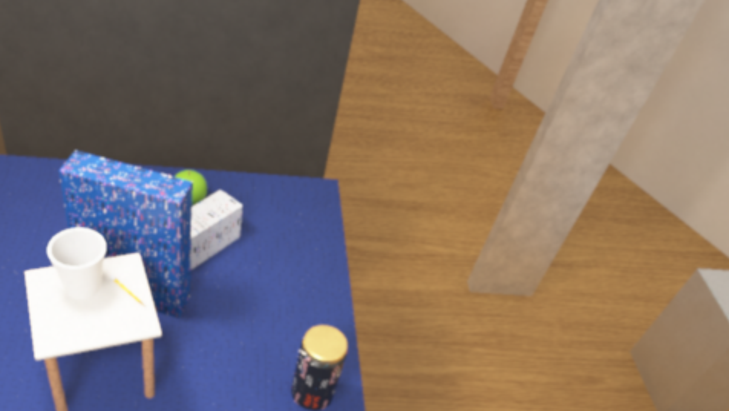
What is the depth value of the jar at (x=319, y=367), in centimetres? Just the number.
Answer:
106.5
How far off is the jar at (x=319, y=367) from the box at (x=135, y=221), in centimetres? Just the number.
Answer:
39.0
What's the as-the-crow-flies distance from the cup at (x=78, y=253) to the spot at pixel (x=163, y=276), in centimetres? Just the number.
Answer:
18.8
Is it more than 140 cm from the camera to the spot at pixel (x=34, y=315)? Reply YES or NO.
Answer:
NO
